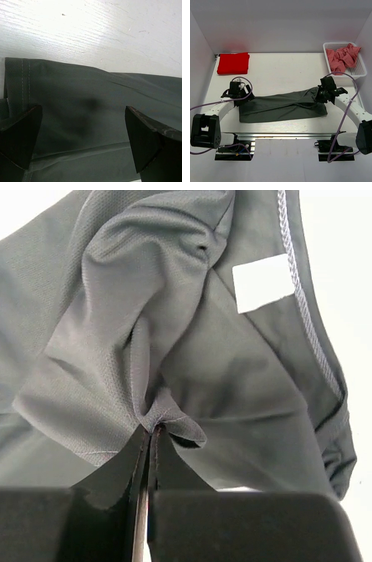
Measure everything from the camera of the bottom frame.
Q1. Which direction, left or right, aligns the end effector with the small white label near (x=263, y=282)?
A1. Right.

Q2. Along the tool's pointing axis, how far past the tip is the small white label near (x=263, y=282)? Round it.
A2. Around 8 cm.

